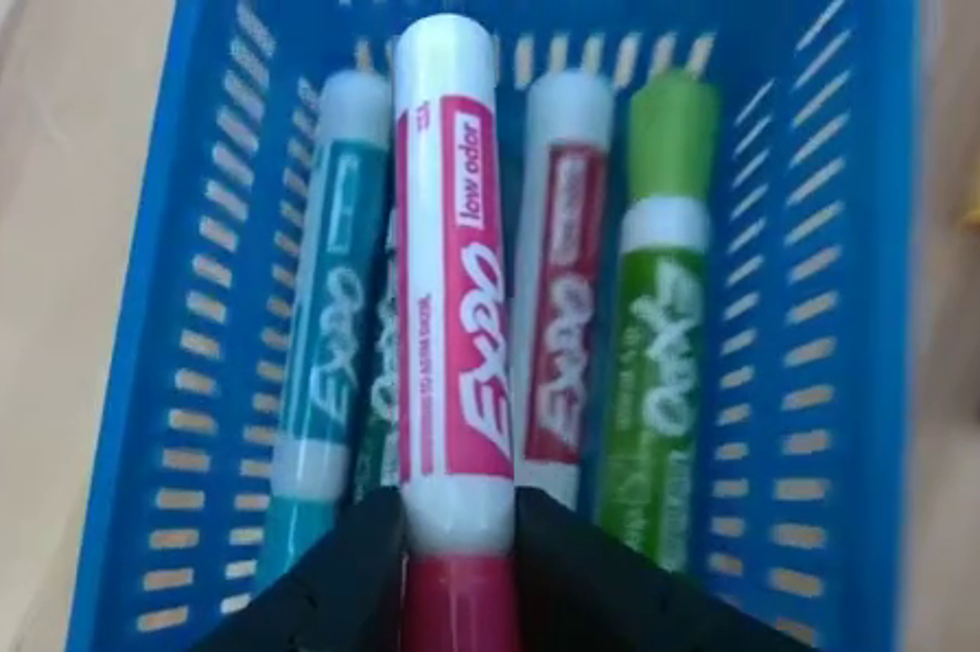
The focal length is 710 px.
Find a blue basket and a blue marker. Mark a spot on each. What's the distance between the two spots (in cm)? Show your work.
Blue basket: at (808, 62), depth ≈ 11.6 cm
Blue marker: at (344, 217), depth ≈ 14.9 cm
Difference across the image ≈ 8.1 cm
Depth difference = 14.9 - 11.6 = 3.3 cm
Total distance = sqrt(difference across the image^2 + depth difference^2) = sqrt(8.1^2 + 3.3^2) = 8.7 cm
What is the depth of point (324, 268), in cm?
14.9
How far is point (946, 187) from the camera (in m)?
0.145
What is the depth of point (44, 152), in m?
0.192
